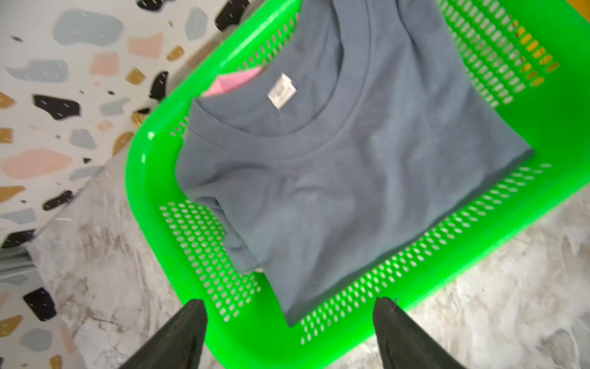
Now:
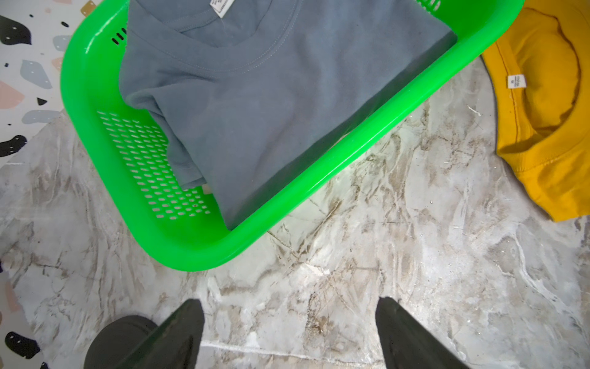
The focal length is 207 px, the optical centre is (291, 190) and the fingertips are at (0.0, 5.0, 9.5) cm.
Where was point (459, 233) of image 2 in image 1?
[511, 322]
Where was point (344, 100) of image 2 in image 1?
[412, 215]
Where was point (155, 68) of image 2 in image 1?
[212, 161]
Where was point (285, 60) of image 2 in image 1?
[344, 157]
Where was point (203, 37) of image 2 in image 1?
[259, 128]
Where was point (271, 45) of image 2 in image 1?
[329, 135]
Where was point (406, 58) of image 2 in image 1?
[479, 173]
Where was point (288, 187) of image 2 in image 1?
[361, 313]
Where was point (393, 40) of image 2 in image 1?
[464, 147]
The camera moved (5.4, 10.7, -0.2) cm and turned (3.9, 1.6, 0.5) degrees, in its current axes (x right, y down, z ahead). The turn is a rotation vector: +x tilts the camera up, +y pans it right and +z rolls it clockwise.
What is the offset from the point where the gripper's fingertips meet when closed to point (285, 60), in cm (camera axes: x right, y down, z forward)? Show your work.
Match in image 1: (344, 157)
Lens distortion: small
With the camera's turn undone = (344, 157) rotated by (-3.9, -1.6, -0.5) degrees = (337, 171)
Disparity in y = 171 - 60 = 111 px
Pixels from centre = 171 - 190 = -19 px
Depth = (focal length * move down - pixels from centre * move ahead) / disparity = (207 * 10.7 - (-19) * (-0.2)) / 111 = (2214.9 - 3.8) / 111 = 2211.1 / 111 = 19.9 cm
Right of the camera ≈ -0.6 cm
Down from the camera ≈ -11.7 cm
From the fingertips = (right, down, depth) - fingertips = (-0.6, -11.7, 19.9) - (0.0, 5.0, 9.5) = (-0.6, -16.7, 10.4) cm
If I closed now, would that point be between the fingertips? no
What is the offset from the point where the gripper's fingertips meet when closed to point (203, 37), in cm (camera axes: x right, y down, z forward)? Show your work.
Match in image 1: (259, 128)
Lens distortion: small
With the camera's turn undone = (259, 128) rotated by (-3.9, -1.6, -0.5) degrees = (253, 143)
Disparity in y = 143 - 37 = 106 px
Pixels from centre = 143 - 190 = -47 px
Depth = (focal length * move down - pixels from centre * move ahead) / disparity = (207 * 10.7 - (-47) * (-0.2)) / 106 = (2214.9 - 9.4) / 106 = 2205.5 / 106 = 20.8 cm
Right of the camera ≈ -8.9 cm
Down from the camera ≈ -14.4 cm
From the fingertips = (right, down, depth) - fingertips = (-8.9, -14.4, 20.8) - (0.0, 5.0, 9.5) = (-8.9, -19.4, 11.3) cm
If I closed now, would that point be between the fingertips? no
